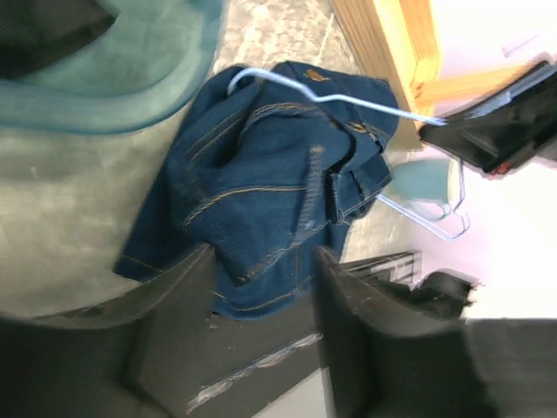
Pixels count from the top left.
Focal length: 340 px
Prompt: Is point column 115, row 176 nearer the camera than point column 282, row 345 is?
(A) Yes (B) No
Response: A

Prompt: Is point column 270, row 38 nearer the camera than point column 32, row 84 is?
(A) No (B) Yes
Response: A

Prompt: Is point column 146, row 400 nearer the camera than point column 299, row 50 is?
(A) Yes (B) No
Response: A

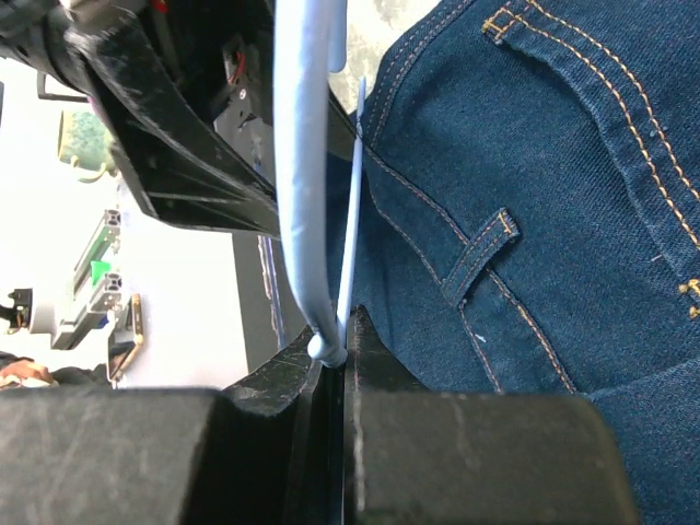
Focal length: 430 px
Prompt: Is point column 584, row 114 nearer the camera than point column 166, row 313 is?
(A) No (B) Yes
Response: B

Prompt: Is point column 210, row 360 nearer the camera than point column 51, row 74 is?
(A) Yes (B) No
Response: B

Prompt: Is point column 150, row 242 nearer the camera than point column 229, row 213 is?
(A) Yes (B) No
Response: B

